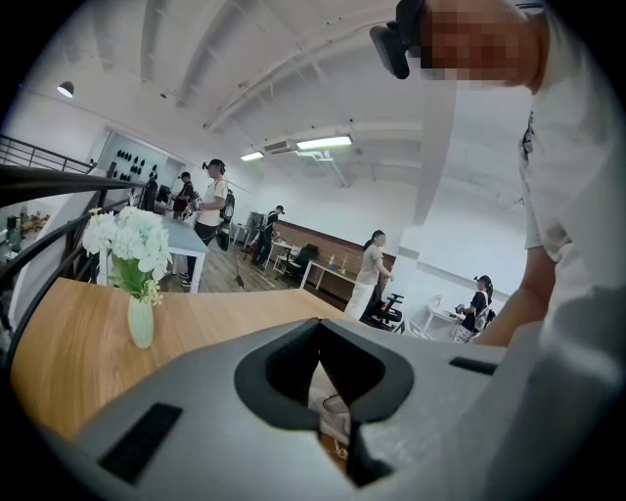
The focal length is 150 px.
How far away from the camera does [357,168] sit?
3.214m

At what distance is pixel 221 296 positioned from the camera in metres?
0.532

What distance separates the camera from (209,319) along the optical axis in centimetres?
37.5

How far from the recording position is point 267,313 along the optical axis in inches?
21.93

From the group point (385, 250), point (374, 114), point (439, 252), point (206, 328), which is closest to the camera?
point (206, 328)

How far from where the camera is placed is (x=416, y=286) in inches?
99.63

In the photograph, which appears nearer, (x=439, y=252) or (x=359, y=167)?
(x=439, y=252)

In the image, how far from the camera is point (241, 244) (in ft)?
17.446

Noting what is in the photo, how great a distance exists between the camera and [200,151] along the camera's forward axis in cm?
366.7

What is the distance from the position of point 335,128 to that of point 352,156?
2.335 feet

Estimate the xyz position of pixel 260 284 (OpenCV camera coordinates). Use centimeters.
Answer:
(-103.1, 70.6, 266.2)

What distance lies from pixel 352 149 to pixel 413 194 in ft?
5.382

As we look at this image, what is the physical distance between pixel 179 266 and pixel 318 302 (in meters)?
2.353

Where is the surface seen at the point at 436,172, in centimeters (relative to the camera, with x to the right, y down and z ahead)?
(117.0, -71.7, 109.0)

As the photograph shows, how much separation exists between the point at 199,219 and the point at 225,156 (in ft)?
14.692

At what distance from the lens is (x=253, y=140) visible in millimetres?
3725

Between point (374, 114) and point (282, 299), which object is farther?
point (374, 114)
